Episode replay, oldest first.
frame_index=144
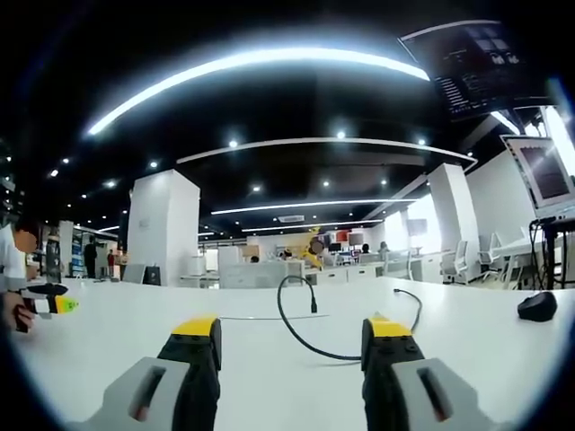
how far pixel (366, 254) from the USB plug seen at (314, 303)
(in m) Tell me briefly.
Estimated: 3.92m.

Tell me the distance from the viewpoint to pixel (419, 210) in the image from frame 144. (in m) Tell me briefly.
5.22m from the camera.

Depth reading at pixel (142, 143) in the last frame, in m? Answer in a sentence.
It's about 2.36m away.

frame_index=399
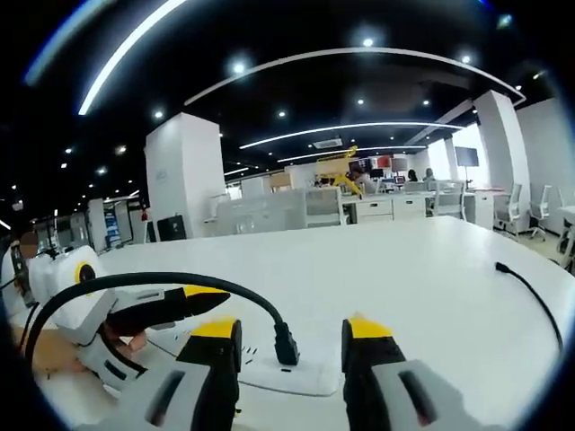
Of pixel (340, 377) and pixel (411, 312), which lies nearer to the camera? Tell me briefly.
Should be pixel (340, 377).

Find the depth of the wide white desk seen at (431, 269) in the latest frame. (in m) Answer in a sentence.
I'd say 0.24m.

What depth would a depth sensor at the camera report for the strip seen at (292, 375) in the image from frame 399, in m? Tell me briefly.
0.12m, roughly.

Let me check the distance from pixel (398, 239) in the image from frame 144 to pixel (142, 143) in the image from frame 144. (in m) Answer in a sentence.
My estimate is 7.08m.

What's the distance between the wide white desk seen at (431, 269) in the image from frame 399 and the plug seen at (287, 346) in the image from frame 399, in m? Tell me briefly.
Close to 0.26m.

